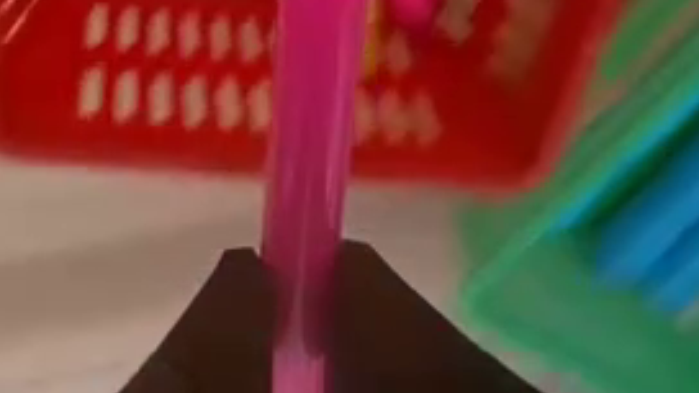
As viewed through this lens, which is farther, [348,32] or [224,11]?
[224,11]

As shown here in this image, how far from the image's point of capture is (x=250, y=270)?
0.097 meters

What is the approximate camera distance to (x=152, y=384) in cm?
6.7

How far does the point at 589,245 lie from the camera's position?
0.842 ft

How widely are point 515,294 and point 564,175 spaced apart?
3.8 centimetres

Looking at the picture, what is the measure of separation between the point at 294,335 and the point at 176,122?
77 millimetres

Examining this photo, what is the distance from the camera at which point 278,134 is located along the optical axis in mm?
92

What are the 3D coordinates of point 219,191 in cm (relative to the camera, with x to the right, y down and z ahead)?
(-3.7, -0.1, 23.1)

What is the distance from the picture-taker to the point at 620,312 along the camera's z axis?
0.254 m

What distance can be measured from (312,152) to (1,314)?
0.180 meters

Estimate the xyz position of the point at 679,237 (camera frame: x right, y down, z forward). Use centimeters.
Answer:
(9.4, 1.1, 26.2)

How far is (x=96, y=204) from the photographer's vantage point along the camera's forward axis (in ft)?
0.734

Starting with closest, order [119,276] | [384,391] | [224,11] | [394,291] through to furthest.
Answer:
[384,391] → [394,291] → [224,11] → [119,276]

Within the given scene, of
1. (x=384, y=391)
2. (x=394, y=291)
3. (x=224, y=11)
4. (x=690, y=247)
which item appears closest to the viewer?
(x=384, y=391)

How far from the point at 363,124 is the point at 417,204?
80mm

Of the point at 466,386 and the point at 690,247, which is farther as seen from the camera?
the point at 690,247

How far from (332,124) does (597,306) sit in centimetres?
17.3

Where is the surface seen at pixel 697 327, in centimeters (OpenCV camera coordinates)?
(10.0, 3.8, 26.7)

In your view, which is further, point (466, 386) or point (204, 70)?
point (204, 70)

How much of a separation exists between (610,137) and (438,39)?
0.043 m

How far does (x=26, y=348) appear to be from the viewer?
24.7 centimetres

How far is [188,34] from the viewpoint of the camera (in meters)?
0.181

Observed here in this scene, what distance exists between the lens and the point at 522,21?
17.6 cm
